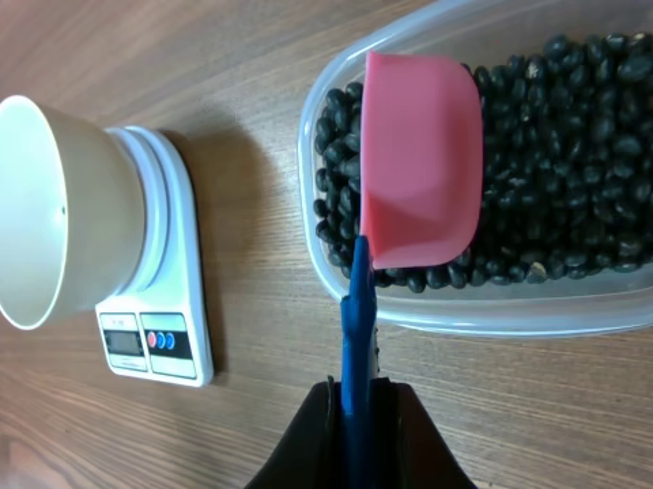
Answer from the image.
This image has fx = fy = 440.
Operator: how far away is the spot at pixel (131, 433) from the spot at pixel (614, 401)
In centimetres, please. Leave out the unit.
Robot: 44.3
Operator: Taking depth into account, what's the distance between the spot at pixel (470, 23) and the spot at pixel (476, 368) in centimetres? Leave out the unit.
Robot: 16.6
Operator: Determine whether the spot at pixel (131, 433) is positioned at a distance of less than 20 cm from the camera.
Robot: no
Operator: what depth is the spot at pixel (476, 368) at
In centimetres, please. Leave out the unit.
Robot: 22.7
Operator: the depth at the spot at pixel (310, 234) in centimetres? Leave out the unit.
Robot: 19.7
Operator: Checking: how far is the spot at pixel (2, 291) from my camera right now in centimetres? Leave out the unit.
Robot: 37.5
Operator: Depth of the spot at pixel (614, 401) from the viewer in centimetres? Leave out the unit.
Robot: 18.7
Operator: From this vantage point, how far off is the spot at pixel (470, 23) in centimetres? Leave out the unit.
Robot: 15.3
